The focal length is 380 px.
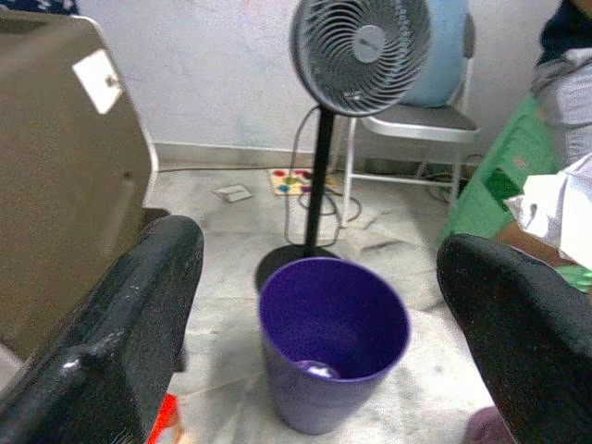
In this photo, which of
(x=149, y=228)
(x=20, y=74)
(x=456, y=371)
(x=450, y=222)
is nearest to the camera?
(x=149, y=228)

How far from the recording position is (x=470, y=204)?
1179mm

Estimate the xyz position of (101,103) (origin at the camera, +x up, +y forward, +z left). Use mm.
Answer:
(126, 394, 208)

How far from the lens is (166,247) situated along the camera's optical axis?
77 millimetres

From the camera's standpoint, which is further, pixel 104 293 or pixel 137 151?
pixel 137 151

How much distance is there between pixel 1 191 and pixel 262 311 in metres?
0.49

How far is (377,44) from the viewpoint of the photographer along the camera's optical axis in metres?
0.65

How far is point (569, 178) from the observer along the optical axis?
0.20 m

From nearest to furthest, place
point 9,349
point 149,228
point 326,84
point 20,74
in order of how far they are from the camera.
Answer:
point 149,228, point 9,349, point 20,74, point 326,84

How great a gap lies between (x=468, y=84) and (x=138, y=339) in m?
1.52

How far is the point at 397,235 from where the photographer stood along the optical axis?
4.399ft

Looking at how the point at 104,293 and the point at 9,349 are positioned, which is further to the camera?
the point at 9,349

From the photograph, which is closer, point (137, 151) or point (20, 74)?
point (20, 74)

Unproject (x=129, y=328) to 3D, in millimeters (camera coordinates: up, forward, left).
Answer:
(-17, 58, 26)

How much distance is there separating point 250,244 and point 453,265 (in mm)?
1133

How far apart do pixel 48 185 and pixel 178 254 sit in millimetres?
262

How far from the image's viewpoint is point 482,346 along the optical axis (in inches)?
3.22

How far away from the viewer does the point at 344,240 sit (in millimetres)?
1287

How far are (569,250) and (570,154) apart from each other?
729mm

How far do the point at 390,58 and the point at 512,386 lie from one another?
69.6 centimetres

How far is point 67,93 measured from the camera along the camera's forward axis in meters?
0.34

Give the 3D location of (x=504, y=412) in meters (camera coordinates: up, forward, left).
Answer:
(-0.038, 0.075, -0.042)

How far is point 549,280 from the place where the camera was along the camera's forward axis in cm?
6.8
